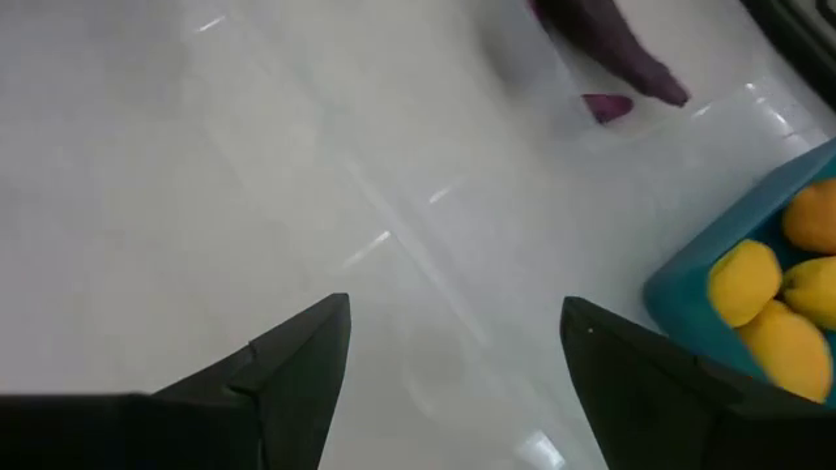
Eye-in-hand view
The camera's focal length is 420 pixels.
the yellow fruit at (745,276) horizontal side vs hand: Right
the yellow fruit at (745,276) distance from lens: 23.0 cm
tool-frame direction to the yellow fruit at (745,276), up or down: Down
